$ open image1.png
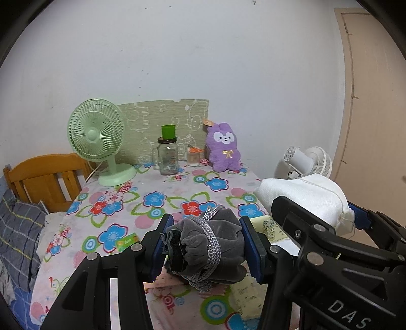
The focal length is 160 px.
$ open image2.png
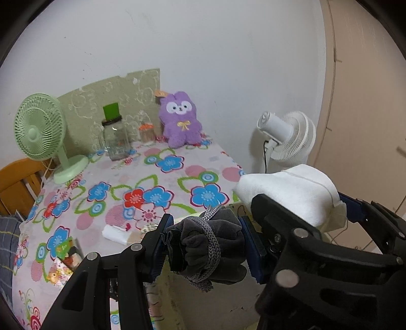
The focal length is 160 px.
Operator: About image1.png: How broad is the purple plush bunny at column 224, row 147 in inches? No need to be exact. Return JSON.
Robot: {"answer_in": 5}
